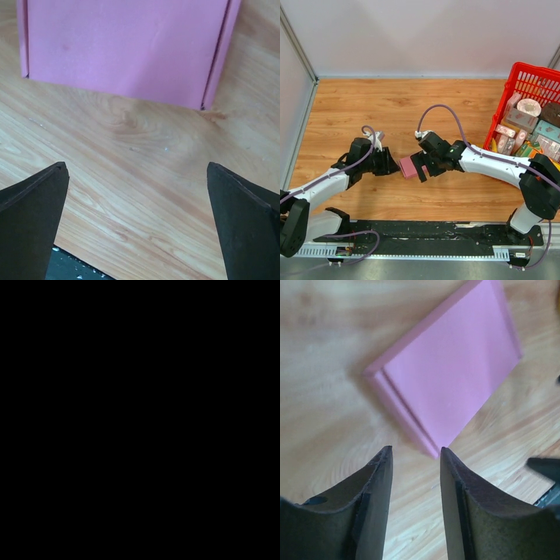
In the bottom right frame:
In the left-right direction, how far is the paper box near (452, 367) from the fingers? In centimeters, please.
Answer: right by 2.6 cm
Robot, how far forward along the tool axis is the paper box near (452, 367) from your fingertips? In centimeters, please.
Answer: approximately 6.5 cm
